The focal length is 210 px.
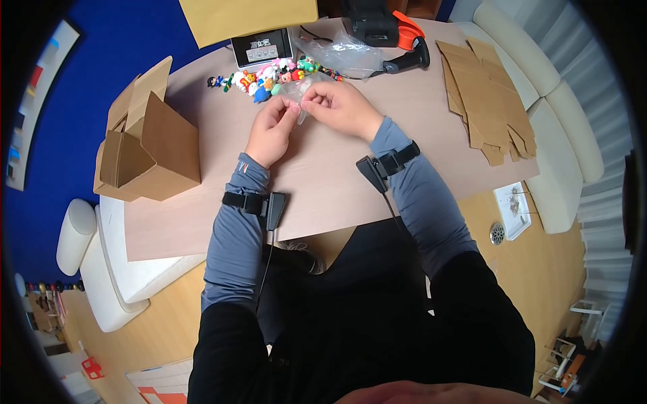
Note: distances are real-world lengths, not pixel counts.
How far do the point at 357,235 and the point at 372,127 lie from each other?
0.379 meters

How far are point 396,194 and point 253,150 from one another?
25.3 cm

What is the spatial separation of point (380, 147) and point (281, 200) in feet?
0.630

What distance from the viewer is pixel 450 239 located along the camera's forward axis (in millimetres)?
293

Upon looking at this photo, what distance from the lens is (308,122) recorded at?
40.8 centimetres

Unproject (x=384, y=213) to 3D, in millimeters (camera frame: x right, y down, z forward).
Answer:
(121, 22, 390)

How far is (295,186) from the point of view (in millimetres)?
403

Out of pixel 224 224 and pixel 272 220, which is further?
pixel 272 220

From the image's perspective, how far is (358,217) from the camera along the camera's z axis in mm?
391

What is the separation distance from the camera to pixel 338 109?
0.991 feet

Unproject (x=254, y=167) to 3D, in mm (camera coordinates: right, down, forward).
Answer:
(-112, -57, 327)

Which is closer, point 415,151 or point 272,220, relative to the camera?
point 415,151

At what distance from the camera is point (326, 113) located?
30.6 centimetres

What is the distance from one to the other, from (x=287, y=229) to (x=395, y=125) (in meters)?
0.272

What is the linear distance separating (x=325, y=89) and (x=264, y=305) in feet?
1.758

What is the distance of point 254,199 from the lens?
1.117ft

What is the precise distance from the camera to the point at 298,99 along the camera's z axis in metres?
0.328

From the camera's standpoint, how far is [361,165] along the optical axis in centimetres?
35.7

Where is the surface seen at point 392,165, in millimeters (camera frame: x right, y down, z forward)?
(112, -58, 316)

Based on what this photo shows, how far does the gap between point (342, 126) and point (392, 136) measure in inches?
3.20
